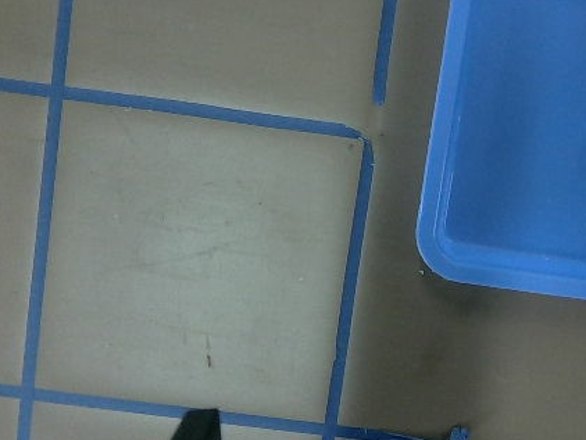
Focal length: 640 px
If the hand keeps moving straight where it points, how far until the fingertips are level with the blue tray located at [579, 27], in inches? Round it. About 14 inches, forward only.
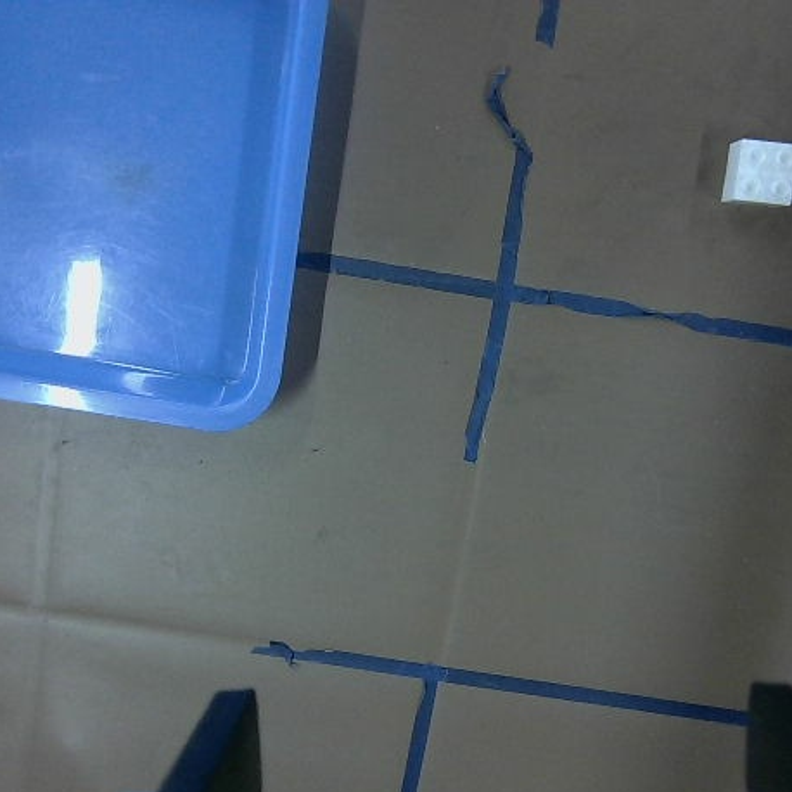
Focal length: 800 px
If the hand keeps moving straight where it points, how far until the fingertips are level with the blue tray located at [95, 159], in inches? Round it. About 12 inches, forward only.
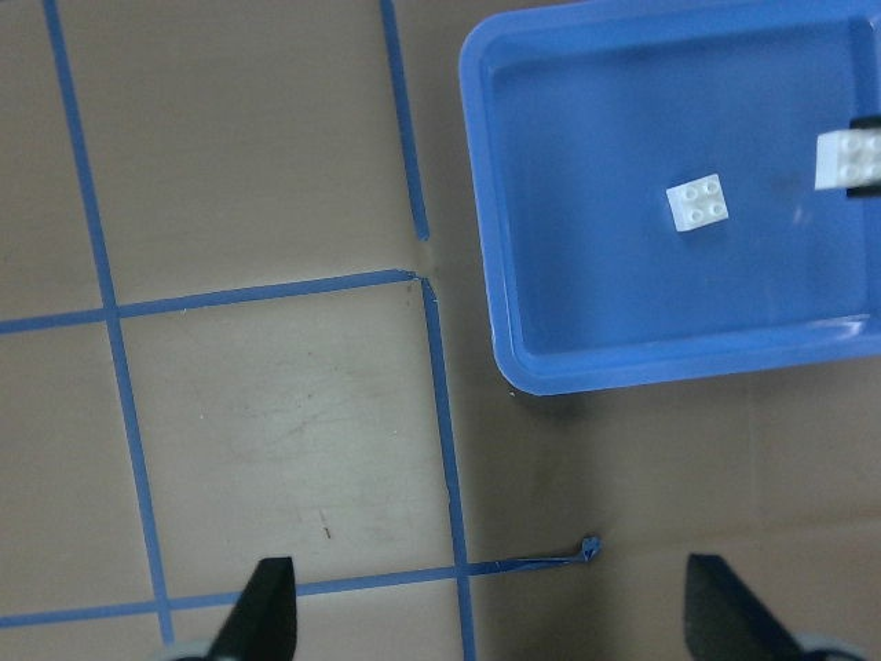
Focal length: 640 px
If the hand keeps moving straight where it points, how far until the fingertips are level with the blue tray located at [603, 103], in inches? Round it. About 13 inches, forward only.
